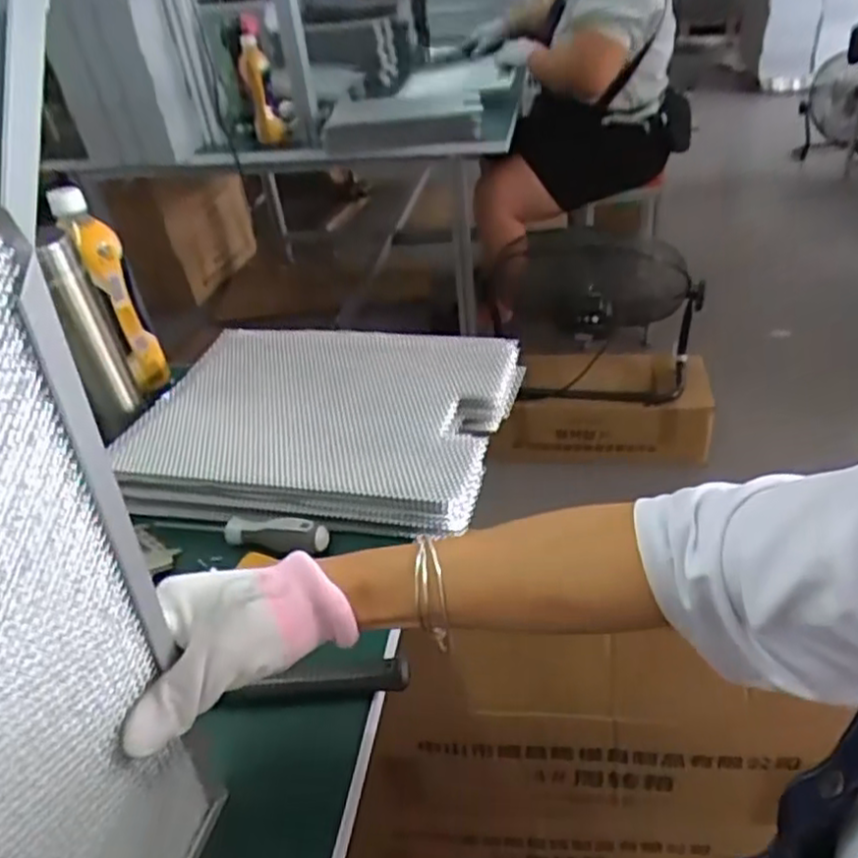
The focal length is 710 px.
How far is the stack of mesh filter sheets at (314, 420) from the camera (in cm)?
68.9
